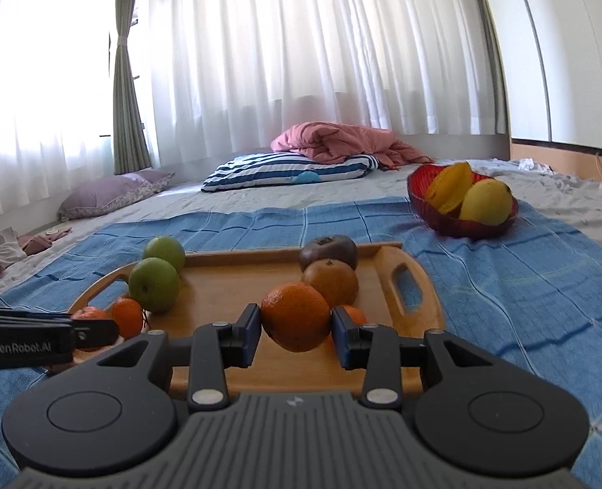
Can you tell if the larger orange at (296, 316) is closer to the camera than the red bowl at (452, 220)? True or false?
true
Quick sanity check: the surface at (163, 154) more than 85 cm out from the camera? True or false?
true
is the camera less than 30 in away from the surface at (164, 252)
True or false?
true
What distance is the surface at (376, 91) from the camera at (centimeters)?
The surface at (376, 91) sits 148.9 cm from the camera.
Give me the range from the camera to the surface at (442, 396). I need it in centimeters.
The distance between the lens and the surface at (442, 396) is 5.4 cm.
